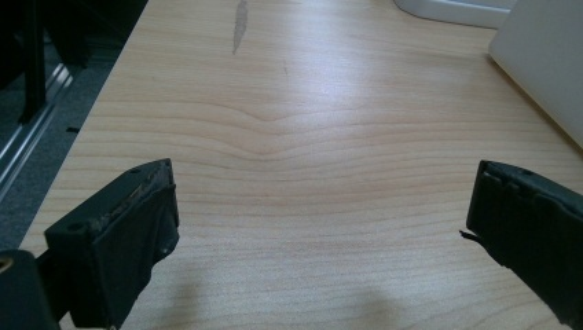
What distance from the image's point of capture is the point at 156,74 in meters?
0.168

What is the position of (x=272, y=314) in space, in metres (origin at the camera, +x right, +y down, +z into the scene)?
(-0.006, 0.049, 0.096)

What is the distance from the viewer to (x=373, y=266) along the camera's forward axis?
0.368ft

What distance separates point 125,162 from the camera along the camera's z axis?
0.126 meters

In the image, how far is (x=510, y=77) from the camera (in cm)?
22.1

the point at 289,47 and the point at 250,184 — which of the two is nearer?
the point at 250,184

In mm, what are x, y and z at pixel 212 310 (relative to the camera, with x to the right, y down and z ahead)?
(-25, 46, 94)

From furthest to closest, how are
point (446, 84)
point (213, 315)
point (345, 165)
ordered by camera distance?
point (446, 84), point (345, 165), point (213, 315)

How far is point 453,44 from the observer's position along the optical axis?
0.257 metres

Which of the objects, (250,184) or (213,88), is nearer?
(250,184)

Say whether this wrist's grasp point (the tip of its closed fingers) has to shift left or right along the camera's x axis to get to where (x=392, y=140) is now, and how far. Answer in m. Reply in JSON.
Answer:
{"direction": "right", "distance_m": 0.045}

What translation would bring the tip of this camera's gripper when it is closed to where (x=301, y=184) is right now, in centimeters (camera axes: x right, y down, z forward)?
(-0.6, 0.2, 2.0)

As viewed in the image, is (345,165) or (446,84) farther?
(446,84)

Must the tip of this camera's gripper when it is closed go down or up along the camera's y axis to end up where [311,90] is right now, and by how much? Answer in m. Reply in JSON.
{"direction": "up", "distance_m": 0.052}

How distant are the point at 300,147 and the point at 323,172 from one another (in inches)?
0.70

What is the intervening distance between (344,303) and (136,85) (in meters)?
0.147

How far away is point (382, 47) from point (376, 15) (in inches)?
2.44

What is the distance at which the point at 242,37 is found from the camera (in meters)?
0.209

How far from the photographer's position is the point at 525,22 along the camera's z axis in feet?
0.682

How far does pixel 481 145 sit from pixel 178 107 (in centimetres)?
17.0

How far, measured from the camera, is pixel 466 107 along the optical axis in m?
0.195

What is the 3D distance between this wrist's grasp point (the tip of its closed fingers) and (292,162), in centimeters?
3.0

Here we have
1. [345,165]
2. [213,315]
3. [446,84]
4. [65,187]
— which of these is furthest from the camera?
[446,84]

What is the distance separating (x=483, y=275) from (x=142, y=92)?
0.179 meters

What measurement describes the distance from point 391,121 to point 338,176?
0.188 feet

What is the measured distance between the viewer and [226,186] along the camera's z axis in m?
0.126

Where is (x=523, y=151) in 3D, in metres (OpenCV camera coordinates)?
(0.136, -0.007, 0.172)
